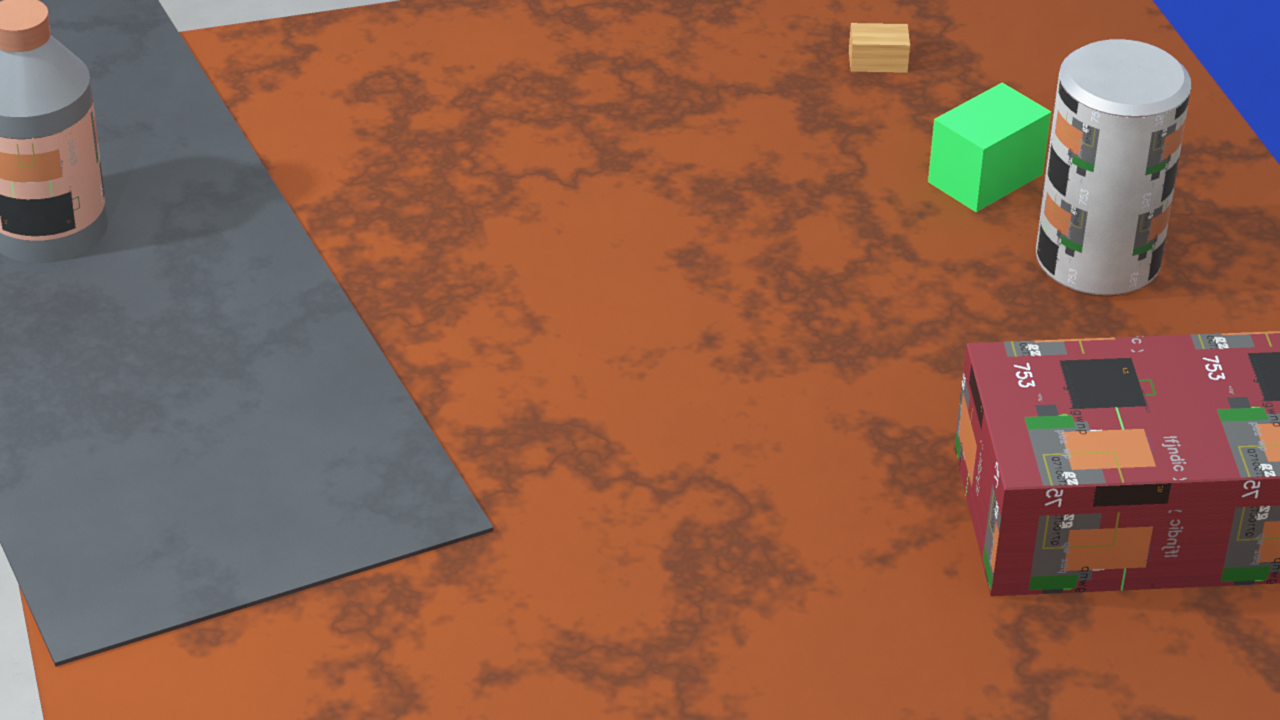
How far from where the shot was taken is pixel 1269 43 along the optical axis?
2568mm

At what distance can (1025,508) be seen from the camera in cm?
132.2

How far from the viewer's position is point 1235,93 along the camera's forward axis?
2.593m

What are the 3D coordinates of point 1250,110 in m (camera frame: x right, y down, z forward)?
(0.544, -0.223, 2.611)

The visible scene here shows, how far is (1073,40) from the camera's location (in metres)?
1.714

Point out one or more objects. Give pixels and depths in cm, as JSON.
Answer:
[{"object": "can", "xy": [1112, 166], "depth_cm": 147.2}]

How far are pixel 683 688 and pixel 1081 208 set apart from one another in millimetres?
357

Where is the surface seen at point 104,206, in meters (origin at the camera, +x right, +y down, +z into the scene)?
(-0.283, -0.081, 1.547)

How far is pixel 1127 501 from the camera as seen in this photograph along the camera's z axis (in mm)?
1324

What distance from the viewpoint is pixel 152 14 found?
1.713m

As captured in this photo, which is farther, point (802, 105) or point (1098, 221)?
point (802, 105)

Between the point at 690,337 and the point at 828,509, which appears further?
the point at 690,337

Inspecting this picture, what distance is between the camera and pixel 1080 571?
1.351m

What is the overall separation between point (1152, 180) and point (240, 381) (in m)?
0.470

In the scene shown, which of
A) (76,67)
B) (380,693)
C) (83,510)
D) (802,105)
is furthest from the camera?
(802,105)

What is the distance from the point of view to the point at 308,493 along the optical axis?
1.399 m

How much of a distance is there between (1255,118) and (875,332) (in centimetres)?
121.2

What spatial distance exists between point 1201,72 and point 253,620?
26.63 inches
